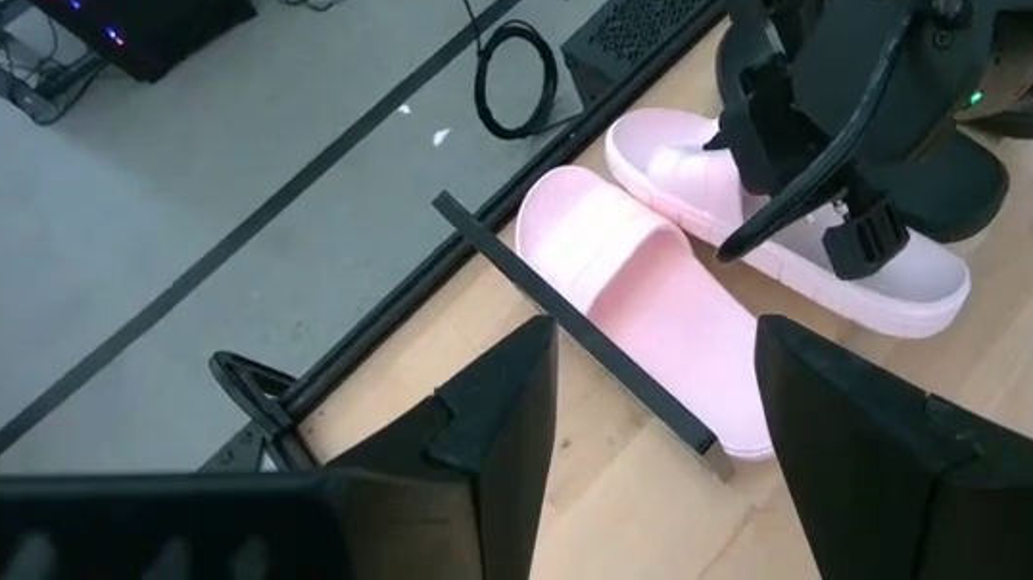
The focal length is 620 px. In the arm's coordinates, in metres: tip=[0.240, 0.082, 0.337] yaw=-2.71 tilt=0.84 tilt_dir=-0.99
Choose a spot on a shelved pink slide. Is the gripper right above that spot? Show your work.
Shelved pink slide: at (682, 177)
Spot straight below the gripper: (710, 504)
Offset right in the picture ≈ -0.003 m
Offset up in the picture ≈ 0.197 m
Picture right, in the arm's axes = (cos(yaw), sin(yaw)) = (cos(-2.71), sin(-2.71)) = (-0.908, -0.418)
Picture up, in the arm's axes = (-sin(yaw), cos(yaw)) = (0.418, -0.908)
Move = offset right · picture right + offset up · picture up = -0.003 · (-0.908, -0.418) + 0.197 · (0.418, -0.908) = (0.085, -0.178) m
Goal = tip + move = (0.240, 0.082) + (0.085, -0.178) = (0.325, -0.096) m
Length of the move = √(0.085² + (-0.178)²) = 0.197 m
Lined up (within 0.02 m)? 0.197 ≥ 0.02, so no
